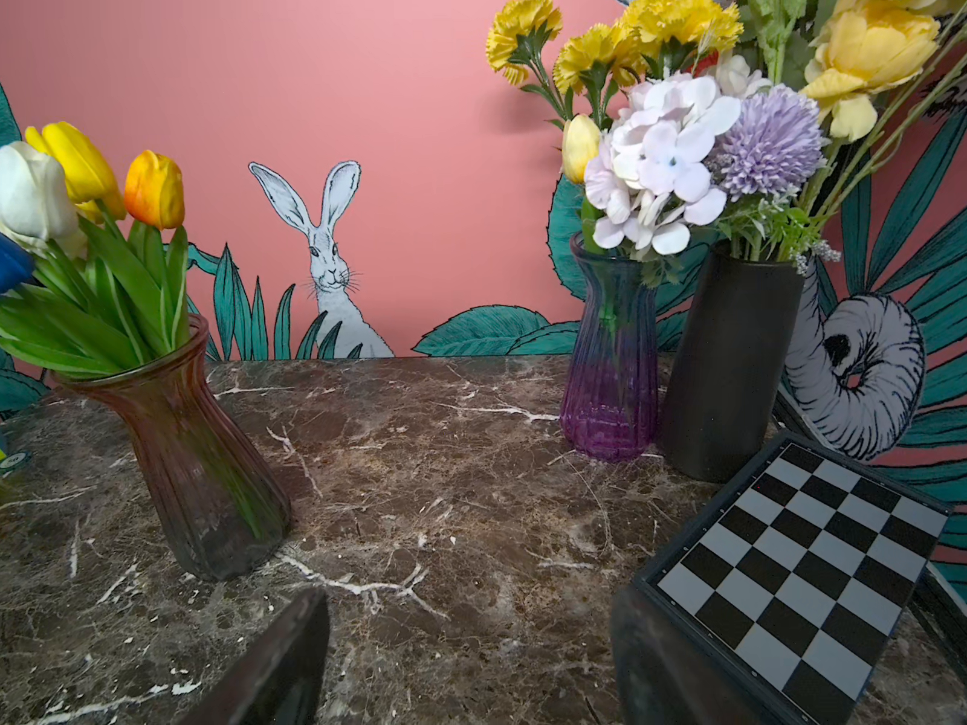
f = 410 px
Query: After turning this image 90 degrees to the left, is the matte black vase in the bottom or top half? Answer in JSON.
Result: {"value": "top"}
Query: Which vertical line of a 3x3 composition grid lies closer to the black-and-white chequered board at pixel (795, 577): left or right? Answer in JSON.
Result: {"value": "right"}
